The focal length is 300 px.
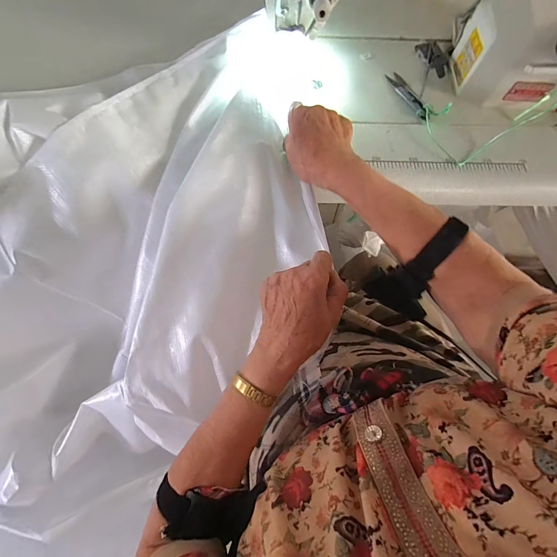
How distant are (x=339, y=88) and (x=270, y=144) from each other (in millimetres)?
166

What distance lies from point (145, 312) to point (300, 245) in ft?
0.633

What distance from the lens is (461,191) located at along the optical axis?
1.271ft

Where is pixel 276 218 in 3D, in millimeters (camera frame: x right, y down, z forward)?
(-3, -71, 349)

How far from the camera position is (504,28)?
1.094ft

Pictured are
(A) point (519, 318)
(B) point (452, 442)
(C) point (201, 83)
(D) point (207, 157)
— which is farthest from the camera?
(C) point (201, 83)

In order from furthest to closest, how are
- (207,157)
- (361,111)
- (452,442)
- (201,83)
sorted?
(361,111) → (201,83) → (207,157) → (452,442)

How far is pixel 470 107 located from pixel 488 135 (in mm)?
53

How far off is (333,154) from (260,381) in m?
0.239

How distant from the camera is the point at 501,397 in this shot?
0.227 m

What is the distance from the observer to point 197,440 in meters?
0.272

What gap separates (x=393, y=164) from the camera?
1.263 ft

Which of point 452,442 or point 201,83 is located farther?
point 201,83

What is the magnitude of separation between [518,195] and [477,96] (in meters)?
0.146

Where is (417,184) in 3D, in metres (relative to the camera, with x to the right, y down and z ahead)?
(0.179, -0.121, 0.381)

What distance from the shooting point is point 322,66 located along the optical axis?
0.435 metres

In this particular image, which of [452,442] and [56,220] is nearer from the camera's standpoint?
[452,442]

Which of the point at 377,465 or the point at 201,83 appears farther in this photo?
the point at 201,83

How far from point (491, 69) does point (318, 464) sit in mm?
495

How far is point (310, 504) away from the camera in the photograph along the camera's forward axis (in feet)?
0.708

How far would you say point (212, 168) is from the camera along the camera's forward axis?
338mm

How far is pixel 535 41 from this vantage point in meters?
0.336

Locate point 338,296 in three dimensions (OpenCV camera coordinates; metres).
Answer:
(0.061, 0.018, 0.301)
